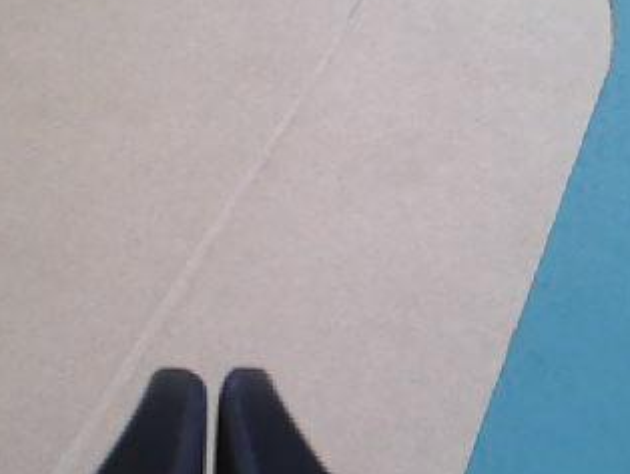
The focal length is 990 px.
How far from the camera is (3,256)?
299 mm

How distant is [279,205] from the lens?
1.112 feet

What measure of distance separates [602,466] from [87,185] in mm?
181

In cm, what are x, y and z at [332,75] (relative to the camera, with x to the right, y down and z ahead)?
(0.7, -6.2, 38.3)

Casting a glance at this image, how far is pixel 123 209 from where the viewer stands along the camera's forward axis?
321 millimetres

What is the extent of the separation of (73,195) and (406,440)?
0.424 ft

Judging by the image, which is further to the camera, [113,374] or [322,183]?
[322,183]

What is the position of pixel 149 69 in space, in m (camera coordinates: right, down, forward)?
(-0.061, -0.062, 0.360)

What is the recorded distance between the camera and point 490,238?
1.160 ft

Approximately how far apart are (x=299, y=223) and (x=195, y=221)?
3.6 centimetres

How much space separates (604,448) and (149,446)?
246mm

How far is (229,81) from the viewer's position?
0.366m

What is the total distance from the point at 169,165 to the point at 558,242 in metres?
0.139

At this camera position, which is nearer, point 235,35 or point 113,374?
point 113,374

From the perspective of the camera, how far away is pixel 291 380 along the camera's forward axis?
0.302 m

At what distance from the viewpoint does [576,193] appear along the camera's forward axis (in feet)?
1.233

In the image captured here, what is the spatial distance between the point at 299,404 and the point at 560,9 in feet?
0.756

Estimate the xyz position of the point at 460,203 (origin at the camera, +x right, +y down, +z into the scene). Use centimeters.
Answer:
(5.1, -1.2, 35.9)

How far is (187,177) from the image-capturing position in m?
0.336

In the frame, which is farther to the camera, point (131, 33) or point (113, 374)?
point (131, 33)

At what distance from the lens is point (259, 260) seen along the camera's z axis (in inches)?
12.77
